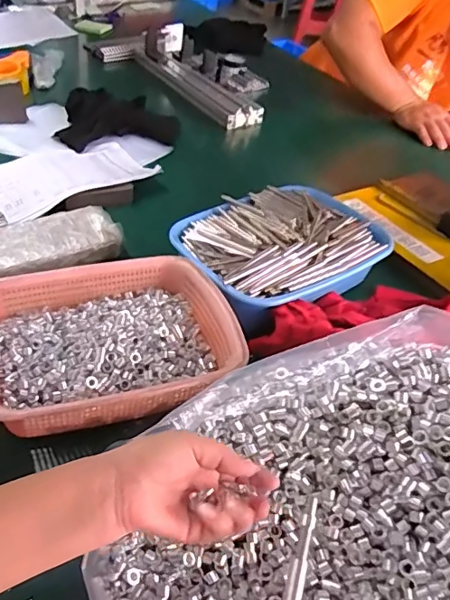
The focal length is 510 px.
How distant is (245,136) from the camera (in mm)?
1181

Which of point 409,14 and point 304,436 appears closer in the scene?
point 304,436

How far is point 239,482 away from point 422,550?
144mm

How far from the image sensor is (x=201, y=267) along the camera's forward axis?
2.171ft

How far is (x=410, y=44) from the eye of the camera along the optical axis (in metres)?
1.31

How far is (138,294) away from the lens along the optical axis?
2.160 feet

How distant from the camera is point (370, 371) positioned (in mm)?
502

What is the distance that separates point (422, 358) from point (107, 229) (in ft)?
1.51

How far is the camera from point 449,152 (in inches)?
45.34

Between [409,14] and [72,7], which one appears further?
[72,7]

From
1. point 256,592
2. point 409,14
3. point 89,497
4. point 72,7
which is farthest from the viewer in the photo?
point 72,7

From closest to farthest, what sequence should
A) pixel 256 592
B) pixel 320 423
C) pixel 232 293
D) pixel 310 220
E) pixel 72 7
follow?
pixel 256 592, pixel 320 423, pixel 232 293, pixel 310 220, pixel 72 7

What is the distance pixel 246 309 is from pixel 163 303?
0.340 ft

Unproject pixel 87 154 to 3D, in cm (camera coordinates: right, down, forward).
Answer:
(-26.9, -27.2, 98.2)

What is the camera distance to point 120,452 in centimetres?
36.8

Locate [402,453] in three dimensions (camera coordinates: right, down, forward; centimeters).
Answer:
(14.4, 13.0, 43.9)

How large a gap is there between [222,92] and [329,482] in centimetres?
95.9

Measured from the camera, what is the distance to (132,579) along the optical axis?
386 millimetres

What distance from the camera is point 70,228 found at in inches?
29.12

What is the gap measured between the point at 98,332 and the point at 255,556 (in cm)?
28.1

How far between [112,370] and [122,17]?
155.4 centimetres

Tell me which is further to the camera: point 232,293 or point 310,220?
point 310,220

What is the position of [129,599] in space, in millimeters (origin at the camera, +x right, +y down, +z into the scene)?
(-76, 240, 375)
